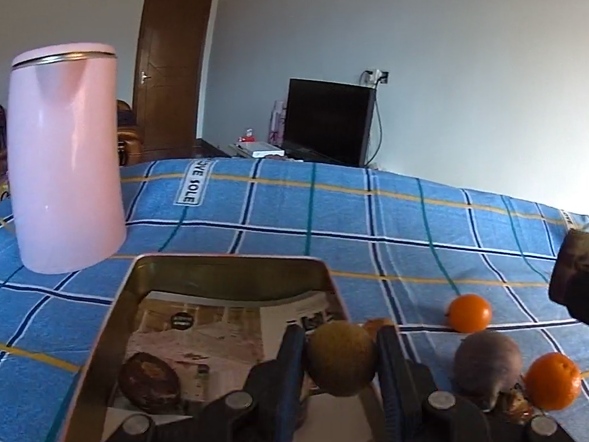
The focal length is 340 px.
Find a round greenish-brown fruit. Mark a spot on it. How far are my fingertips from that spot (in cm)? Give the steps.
Where the fingertips would meet: pixel (339, 338), depth ~ 13.1 cm
Round greenish-brown fruit: pixel (342, 358), depth ~ 10.6 cm
Ahead = object depth - fingertip depth = 10.6 - 13.1 = -2.5 cm
Right of the fingertips ~ 0.1 cm
Down from the fingertips ~ 0.0 cm
Straight-line distance = sqrt(ahead**2 + right**2 + down**2) = sqrt((-2.5)**2 + 0.1**2 + 0.0**2) = 2.5 cm
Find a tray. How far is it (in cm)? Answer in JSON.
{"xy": [93, 371], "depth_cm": 13.4}
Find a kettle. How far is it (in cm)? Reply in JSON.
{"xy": [64, 159], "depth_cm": 22.3}
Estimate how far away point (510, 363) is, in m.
0.20
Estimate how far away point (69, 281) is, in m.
0.24
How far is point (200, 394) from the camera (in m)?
0.18
